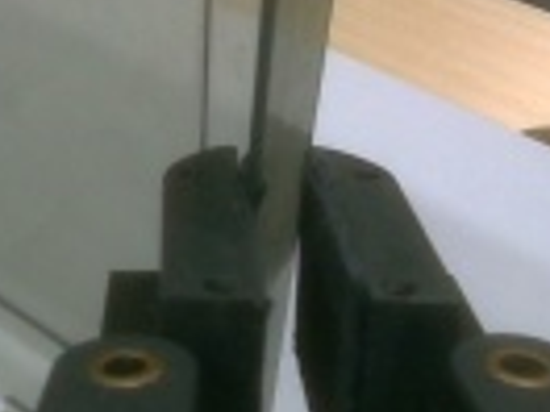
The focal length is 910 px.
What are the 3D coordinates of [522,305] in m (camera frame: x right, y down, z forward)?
(0.063, 0.025, 0.241)

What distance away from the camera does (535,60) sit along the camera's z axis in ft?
1.132

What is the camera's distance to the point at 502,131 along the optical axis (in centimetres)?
28.5

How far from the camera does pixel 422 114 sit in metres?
0.287

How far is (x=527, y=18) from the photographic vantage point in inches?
14.28

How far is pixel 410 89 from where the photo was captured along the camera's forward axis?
29.5cm

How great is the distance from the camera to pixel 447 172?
271 millimetres

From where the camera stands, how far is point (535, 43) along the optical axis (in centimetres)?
35.2

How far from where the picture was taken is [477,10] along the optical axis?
36.4cm

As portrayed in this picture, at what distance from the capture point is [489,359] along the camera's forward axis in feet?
0.231
